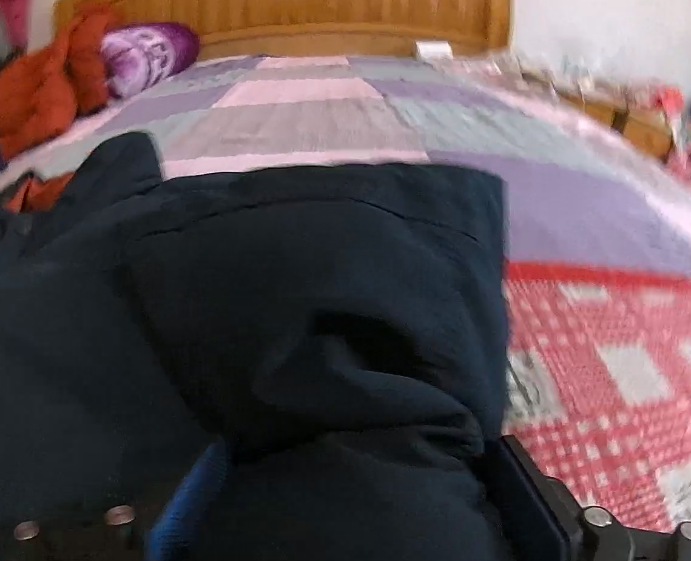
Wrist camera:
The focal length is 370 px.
Query: Find a red checked blanket. Give the pixel, then the depth in mm.
Result: (677, 383), 140 mm
Query: Give the depth of point (571, 464) relative to the camera. (Unit: mm) No need to be exact.
Result: 113 mm.
Query: What's nearer the camera in this picture, point (614, 526) or point (533, 169)?
Result: Point (614, 526).
